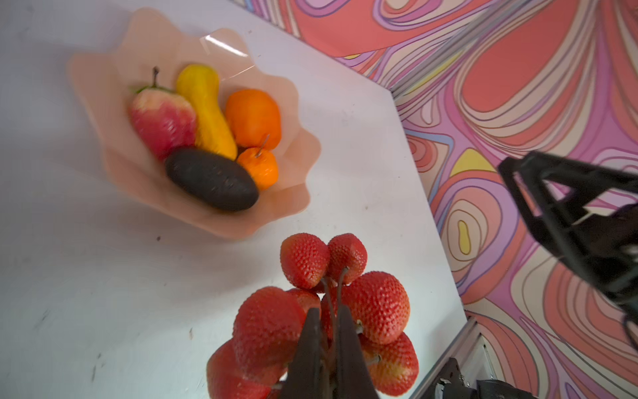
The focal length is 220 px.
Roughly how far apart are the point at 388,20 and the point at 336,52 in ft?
0.485

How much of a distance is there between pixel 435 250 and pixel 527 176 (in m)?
0.531

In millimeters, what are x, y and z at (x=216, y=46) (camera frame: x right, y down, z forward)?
(-136, -181, 289)

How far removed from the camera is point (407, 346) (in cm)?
9.6

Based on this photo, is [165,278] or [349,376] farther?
[165,278]

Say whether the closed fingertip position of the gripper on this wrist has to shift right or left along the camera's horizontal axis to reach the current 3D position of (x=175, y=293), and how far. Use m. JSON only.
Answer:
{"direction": "left", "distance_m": 0.145}

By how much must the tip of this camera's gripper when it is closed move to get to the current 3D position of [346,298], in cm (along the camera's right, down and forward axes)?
(1.2, -0.8, 0.5)

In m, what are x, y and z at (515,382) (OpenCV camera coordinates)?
(0.514, 0.459, 0.588)

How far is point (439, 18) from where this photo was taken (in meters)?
0.604

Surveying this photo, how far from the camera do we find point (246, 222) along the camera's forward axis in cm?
24.6

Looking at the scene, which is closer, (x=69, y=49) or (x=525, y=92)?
(x=69, y=49)

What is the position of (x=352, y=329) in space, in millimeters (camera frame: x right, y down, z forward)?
(11, 44, 79)

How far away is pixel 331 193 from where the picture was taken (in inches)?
16.60

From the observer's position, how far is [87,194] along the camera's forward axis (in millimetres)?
207

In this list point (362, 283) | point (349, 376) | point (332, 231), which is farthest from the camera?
point (332, 231)

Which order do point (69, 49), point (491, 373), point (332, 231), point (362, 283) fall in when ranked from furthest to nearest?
point (491, 373) → point (332, 231) → point (69, 49) → point (362, 283)

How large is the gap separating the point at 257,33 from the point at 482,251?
761mm

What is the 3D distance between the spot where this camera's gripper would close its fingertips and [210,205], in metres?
0.188

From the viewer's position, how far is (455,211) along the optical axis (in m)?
0.690

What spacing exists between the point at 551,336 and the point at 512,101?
553mm

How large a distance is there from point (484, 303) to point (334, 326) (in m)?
0.746

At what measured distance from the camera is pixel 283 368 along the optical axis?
77mm

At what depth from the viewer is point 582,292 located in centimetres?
49.7

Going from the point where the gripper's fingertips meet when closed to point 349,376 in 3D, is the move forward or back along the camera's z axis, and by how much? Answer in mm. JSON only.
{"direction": "back", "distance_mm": 33}

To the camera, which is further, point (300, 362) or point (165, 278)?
point (165, 278)

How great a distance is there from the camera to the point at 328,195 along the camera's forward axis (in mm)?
416

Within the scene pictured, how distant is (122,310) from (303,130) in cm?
28.2
